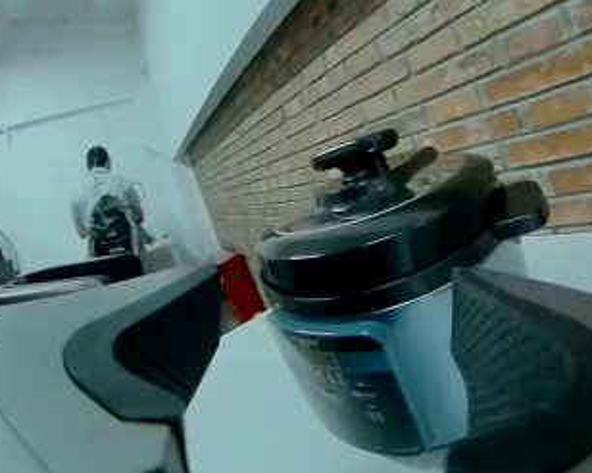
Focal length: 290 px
Tell me how far into the scene the spot at (469, 177) sits, measured from the camera. Use cm.
~20.1 cm.

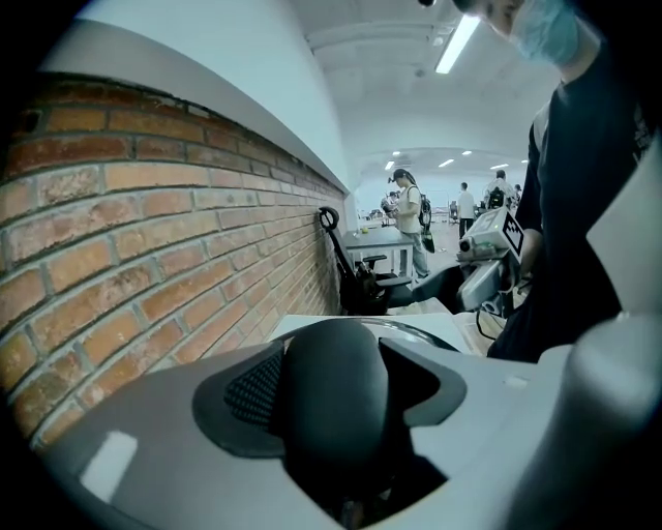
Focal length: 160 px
Tell me how far into the scene the spot at (423, 245) sits, measured from the camera. Use cm.
~198.0 cm.

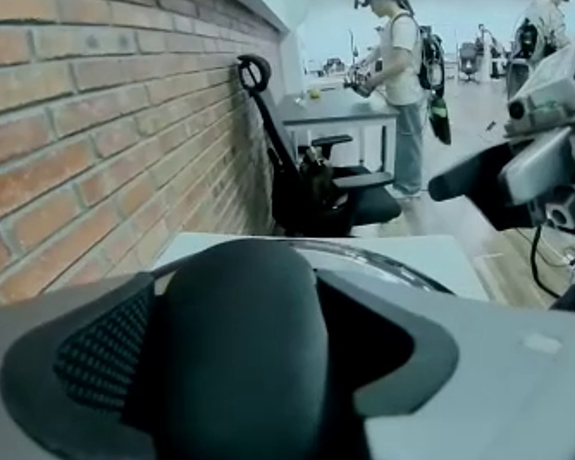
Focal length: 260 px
Tell me how far into the scene the spot at (457, 281) sits, measured from the camera. Use cm.
~43.7 cm.

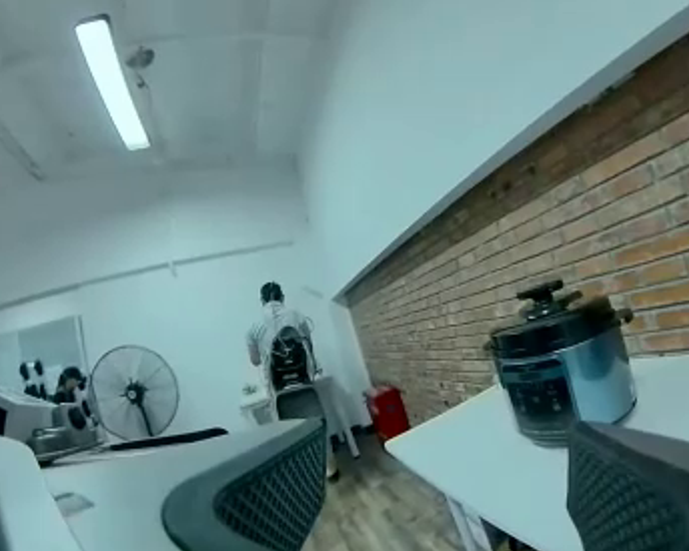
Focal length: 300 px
Tell me how far into the scene the spot at (465, 257) sits, measured from the camera. Use cm.
~118.5 cm.

